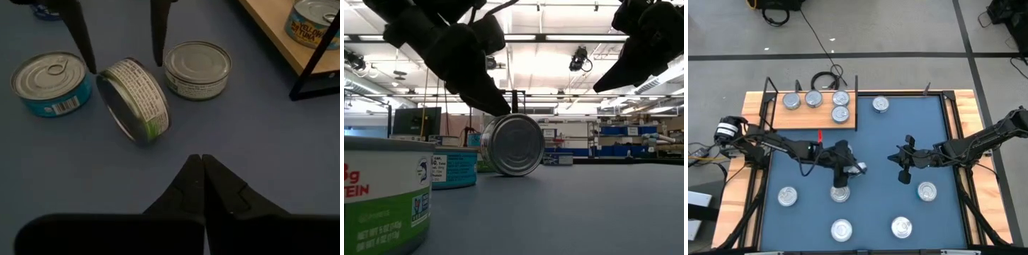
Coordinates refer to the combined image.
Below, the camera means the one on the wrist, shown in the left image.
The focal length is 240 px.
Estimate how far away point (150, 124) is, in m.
0.218
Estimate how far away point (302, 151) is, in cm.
26.7
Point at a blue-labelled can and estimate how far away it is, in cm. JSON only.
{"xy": [51, 83], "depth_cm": 28.0}
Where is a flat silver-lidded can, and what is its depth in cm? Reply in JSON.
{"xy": [197, 68], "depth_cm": 29.9}
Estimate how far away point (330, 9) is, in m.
0.313
